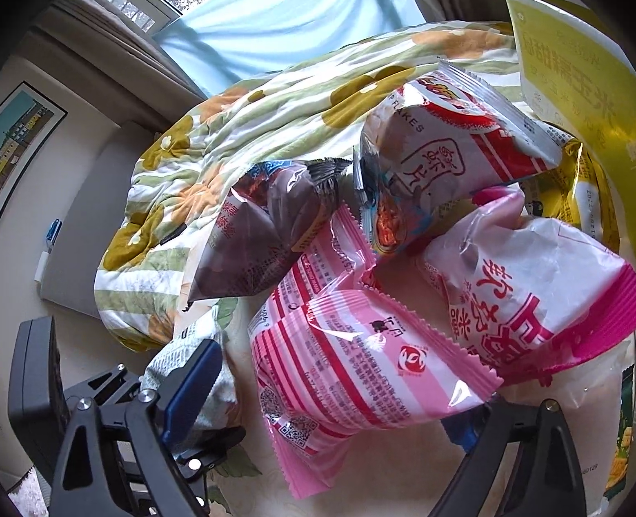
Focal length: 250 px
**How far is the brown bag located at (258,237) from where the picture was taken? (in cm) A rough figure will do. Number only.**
14

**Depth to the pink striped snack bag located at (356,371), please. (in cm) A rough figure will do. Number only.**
8

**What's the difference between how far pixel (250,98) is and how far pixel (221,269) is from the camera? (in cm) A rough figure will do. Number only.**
66

